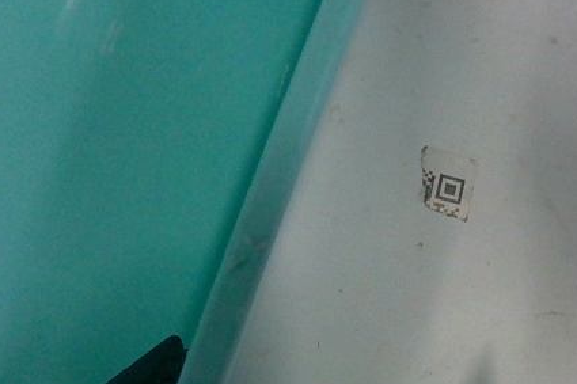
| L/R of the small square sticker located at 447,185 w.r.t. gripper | Right |
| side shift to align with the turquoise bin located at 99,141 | 8 cm left |
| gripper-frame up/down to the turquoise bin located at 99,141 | 2 cm up |
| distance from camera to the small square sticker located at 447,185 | 16 cm |
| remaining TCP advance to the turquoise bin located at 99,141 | 6 cm |
